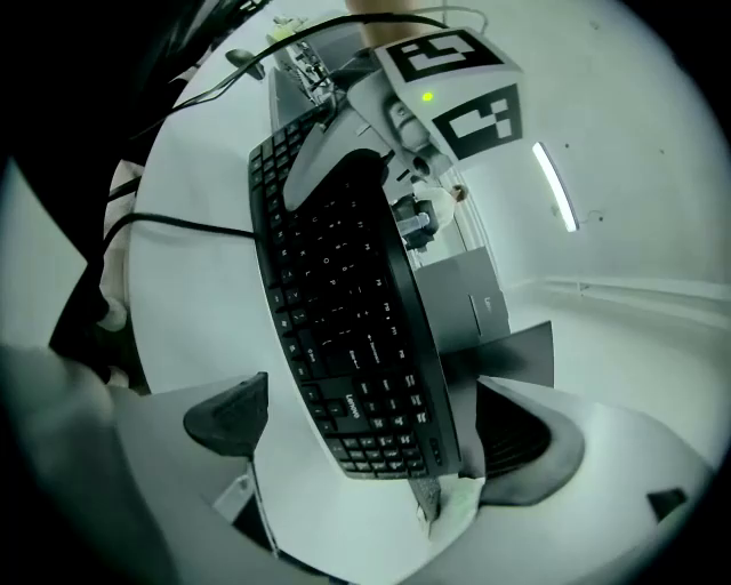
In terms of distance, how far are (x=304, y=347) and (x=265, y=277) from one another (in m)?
0.082

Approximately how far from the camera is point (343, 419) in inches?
5.55

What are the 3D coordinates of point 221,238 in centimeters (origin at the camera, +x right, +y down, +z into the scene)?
(-13.9, -5.2, 13.1)

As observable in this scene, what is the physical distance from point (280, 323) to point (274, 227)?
95 millimetres

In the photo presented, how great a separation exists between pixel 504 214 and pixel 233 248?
138.24 inches

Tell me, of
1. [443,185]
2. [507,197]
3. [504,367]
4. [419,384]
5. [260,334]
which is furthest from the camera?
[443,185]

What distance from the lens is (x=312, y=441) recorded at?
152 mm

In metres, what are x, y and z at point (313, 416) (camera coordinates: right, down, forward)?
(-0.056, 0.128, 0.151)

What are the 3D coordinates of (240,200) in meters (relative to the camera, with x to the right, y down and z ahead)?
(-0.145, -0.105, 0.156)

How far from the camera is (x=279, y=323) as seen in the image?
0.511 ft

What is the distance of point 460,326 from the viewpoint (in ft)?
1.674

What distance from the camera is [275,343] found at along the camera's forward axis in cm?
16.1

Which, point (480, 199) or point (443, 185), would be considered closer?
point (480, 199)

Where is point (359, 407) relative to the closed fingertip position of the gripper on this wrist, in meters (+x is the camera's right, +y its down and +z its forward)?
(-0.001, 0.048, 0.029)

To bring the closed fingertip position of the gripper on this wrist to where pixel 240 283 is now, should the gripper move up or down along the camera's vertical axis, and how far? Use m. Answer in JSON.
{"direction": "up", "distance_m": 0.061}

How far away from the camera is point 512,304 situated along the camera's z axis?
2464 millimetres

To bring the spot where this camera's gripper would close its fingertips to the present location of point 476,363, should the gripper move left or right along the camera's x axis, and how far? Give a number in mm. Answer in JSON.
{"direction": "right", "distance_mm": 313}

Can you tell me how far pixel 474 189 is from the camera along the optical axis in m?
2.478

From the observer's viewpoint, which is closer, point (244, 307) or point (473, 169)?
point (244, 307)

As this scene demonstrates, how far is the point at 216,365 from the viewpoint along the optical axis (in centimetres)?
10.2

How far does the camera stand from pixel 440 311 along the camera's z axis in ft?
1.754

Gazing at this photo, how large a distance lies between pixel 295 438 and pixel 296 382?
0.061 m

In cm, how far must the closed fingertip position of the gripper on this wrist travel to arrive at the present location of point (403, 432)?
8.4

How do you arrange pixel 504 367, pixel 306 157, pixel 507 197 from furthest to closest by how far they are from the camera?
pixel 507 197, pixel 504 367, pixel 306 157

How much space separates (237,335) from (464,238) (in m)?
3.373

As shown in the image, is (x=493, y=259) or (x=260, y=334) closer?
(x=260, y=334)

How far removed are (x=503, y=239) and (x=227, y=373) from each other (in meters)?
3.454
